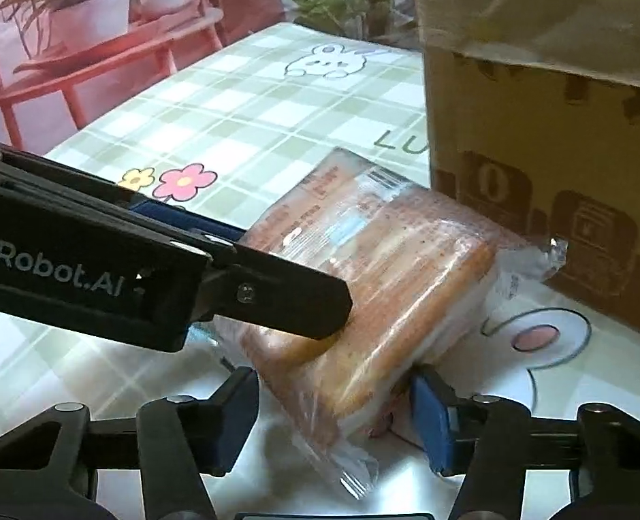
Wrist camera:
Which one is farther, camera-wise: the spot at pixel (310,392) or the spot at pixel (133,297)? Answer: The spot at pixel (310,392).
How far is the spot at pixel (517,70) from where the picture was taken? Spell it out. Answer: Seven inches.
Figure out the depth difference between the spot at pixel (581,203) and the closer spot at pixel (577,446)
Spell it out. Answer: Four inches.
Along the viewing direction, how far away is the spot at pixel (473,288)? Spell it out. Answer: Five inches.
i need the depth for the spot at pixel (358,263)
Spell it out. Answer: Six inches.
